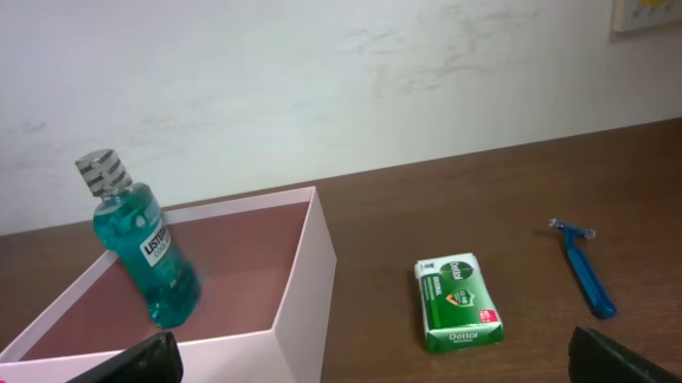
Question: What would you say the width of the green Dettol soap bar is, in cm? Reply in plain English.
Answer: It's about 5 centimeters across.

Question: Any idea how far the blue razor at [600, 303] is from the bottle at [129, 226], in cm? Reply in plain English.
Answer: It comes to 39 centimeters.

